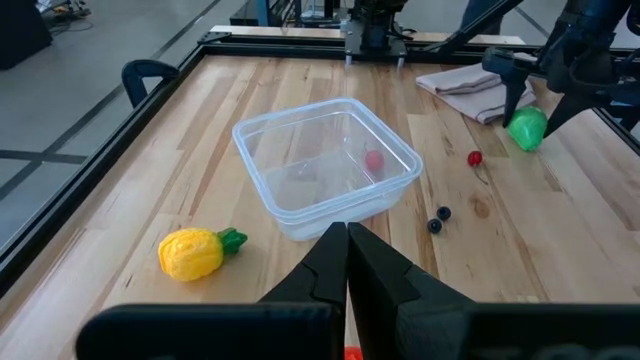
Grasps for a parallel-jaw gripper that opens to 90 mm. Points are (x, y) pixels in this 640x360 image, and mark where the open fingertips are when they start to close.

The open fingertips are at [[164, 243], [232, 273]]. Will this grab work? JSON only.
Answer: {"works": true}

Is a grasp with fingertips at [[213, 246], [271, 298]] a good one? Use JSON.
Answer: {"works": false, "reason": "finger_hits_object"}

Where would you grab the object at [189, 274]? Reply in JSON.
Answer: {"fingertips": [[189, 295], [227, 222]]}

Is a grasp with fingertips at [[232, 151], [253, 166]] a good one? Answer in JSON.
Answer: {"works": false, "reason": "finger_hits_object"}

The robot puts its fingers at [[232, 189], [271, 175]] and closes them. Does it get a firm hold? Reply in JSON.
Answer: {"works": true}

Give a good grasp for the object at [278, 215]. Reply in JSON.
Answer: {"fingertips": [[225, 158], [260, 158]]}

